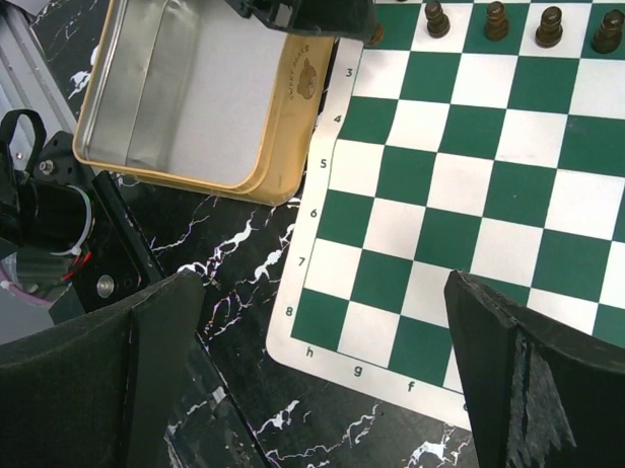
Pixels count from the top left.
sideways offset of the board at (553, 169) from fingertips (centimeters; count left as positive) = -13.8
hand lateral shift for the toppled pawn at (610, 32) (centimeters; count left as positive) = -16.4
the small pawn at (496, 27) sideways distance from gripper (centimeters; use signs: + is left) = -11.0
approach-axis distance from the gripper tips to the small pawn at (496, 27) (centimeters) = 19.9
